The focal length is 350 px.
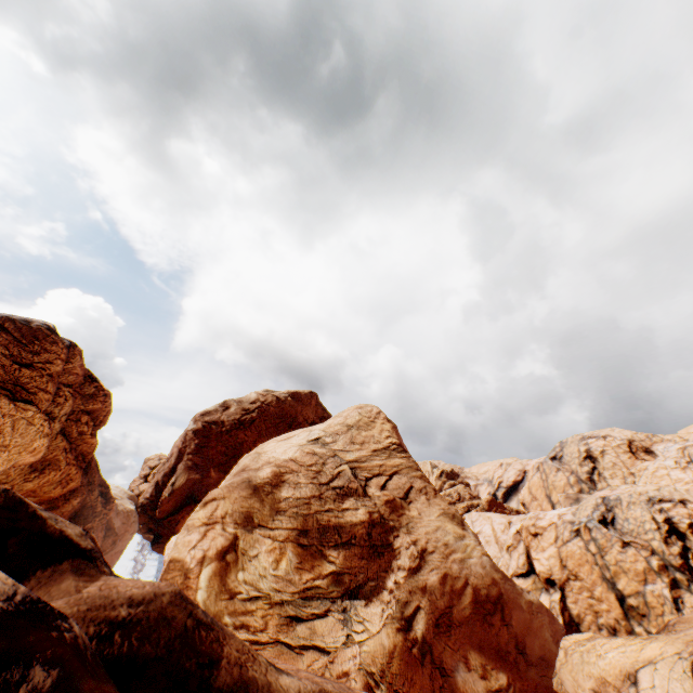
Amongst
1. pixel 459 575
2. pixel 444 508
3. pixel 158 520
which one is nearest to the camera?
pixel 459 575

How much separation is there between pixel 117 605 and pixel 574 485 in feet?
309

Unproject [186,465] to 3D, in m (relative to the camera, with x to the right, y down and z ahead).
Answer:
(-20.83, 15.46, 45.19)

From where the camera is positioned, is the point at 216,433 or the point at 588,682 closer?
the point at 588,682

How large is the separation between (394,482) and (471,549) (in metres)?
7.82

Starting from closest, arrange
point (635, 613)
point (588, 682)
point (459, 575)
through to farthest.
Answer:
point (588, 682), point (459, 575), point (635, 613)

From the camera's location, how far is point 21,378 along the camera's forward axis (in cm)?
2262

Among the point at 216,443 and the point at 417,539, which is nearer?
the point at 417,539

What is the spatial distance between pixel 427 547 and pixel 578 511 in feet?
92.8

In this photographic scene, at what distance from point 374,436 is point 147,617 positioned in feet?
106

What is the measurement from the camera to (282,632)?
67.1 feet

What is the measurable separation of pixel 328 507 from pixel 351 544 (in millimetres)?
2922

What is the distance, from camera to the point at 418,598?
22.2m

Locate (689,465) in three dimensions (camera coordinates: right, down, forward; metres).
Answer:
(64.41, 22.28, 65.12)

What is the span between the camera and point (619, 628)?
33031 millimetres

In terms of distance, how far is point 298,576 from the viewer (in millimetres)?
22906

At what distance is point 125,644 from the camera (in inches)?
157

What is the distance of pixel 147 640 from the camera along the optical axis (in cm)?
418

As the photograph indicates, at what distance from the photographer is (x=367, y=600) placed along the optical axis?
22.4 metres

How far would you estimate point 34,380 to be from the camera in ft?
75.9

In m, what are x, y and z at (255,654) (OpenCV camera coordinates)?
(-1.36, 4.58, 5.16)

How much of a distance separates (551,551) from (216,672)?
158 feet
